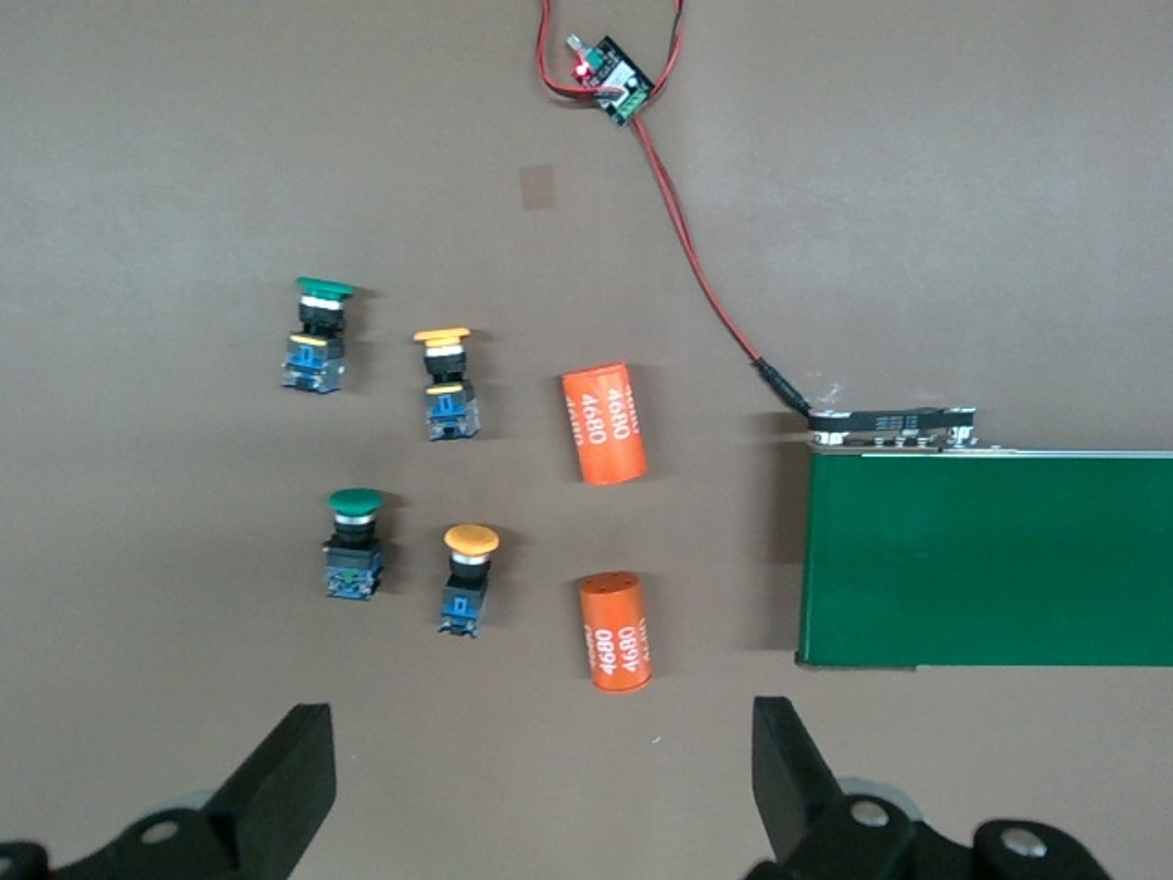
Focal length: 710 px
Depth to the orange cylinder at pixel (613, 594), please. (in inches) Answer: 20.1 inches
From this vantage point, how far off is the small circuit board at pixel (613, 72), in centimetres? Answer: 47.6 centimetres
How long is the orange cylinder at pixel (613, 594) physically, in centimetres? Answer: 8.8 centimetres
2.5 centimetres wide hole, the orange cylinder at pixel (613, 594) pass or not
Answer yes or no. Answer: no
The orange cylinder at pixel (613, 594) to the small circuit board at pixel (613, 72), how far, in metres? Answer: 0.361 metres
